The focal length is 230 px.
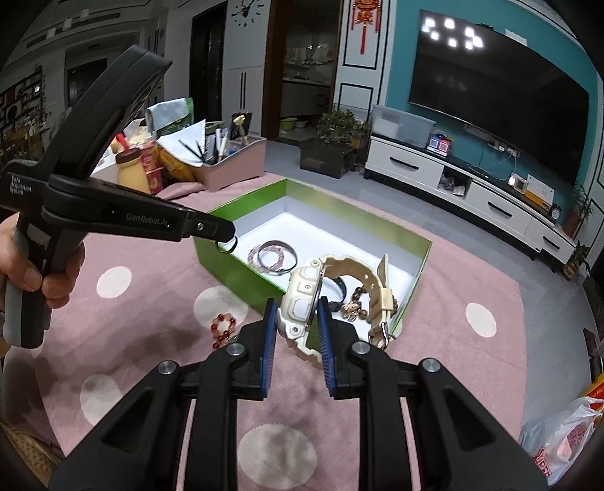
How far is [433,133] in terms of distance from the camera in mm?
1432

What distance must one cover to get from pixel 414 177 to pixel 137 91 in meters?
1.822

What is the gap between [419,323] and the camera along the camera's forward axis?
0.273 m

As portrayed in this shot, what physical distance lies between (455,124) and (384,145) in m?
0.690

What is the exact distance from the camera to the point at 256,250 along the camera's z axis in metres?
0.360

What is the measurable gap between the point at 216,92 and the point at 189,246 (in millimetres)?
3789

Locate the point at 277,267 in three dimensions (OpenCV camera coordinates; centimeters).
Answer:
(-3.1, 3.3, 33.6)

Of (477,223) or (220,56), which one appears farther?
(220,56)

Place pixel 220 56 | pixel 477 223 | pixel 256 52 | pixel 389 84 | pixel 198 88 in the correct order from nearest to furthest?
pixel 477 223 → pixel 389 84 → pixel 256 52 → pixel 220 56 → pixel 198 88

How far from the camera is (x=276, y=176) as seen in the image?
602 mm

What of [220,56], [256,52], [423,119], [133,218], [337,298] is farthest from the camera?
[220,56]

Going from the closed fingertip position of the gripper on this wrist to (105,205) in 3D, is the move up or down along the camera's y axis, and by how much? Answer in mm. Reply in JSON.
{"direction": "up", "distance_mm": 55}

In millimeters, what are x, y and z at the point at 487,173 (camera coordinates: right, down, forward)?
(1490, -563, 1314)

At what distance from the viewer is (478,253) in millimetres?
1178

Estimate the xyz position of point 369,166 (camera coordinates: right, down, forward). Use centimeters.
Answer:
(56.6, -63.3, 174.2)

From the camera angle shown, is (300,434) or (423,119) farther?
(423,119)

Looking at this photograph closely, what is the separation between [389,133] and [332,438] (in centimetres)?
183.7

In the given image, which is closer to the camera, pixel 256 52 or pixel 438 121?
pixel 438 121

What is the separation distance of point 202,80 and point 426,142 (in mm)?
3591

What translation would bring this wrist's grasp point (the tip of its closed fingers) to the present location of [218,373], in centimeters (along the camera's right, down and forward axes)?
(-2.6, 0.4, -6.7)

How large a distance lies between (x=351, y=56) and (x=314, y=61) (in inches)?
88.51

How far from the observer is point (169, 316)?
25.4 cm

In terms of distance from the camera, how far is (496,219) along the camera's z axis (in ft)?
4.155

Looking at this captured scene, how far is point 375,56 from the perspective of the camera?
1424 mm

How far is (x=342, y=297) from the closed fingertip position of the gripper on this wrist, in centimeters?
18.4

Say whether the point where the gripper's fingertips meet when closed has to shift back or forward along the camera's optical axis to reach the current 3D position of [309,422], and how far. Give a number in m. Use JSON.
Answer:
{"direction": "forward", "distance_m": 0.047}

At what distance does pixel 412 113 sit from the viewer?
1.560 m
